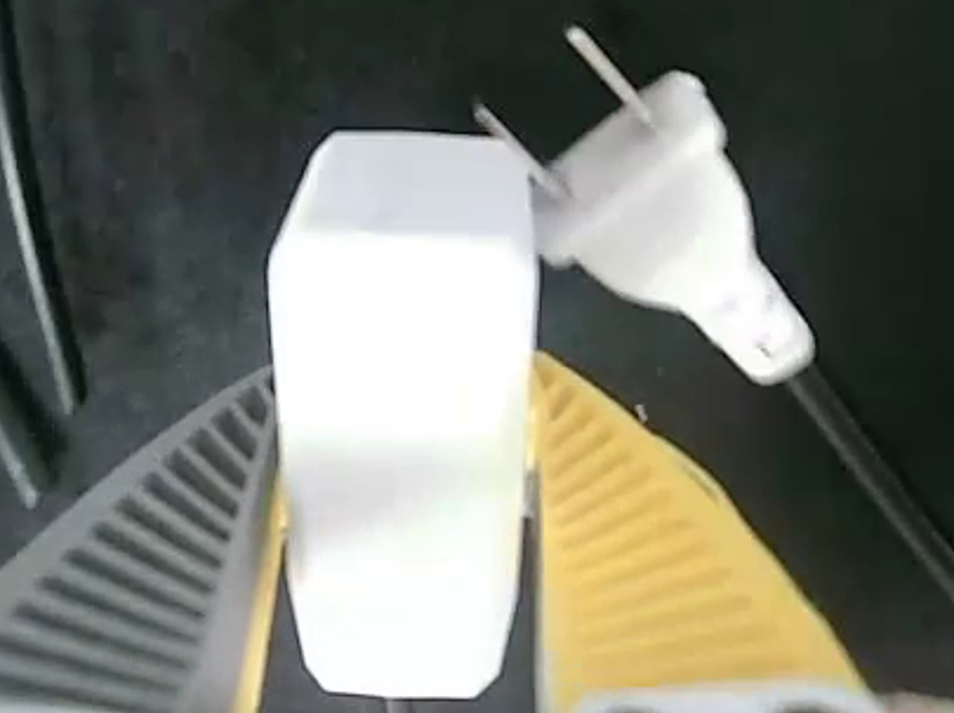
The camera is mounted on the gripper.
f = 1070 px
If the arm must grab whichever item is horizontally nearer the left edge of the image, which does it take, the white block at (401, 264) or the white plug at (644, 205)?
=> The white block
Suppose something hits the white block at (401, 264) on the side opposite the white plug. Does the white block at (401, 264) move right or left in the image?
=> Right
